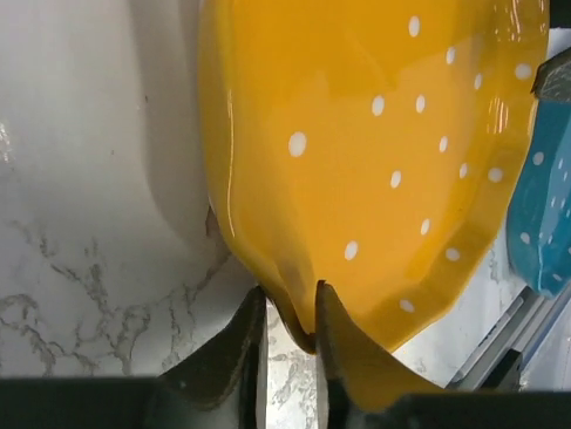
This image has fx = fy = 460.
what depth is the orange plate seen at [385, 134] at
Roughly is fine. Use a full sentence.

Seen from the camera, the orange plate seen at [385, 134] lies at a depth of 17 centimetres.

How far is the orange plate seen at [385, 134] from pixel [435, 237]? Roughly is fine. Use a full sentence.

A straight line from the orange plate seen at [385, 134] to pixel [435, 237] would be 7 centimetres long.

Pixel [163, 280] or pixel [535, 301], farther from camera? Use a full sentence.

Between pixel [535, 301] and pixel [163, 280], the one that lies farther from the camera is pixel [535, 301].

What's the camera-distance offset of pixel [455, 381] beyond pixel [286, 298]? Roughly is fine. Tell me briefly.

The extra depth of pixel [455, 381] over pixel [286, 298] is 17 centimetres.

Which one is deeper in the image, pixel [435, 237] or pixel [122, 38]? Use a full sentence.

Comparing how far pixel [122, 38] and pixel [435, 237] are from the camera, the farther is pixel [435, 237].

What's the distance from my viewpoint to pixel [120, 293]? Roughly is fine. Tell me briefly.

In camera coordinates, pixel [120, 293] has a depth of 12 centimetres.

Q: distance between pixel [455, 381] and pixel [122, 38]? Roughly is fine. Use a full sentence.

Pixel [122, 38] lies at a distance from pixel [455, 381] of about 30 centimetres.

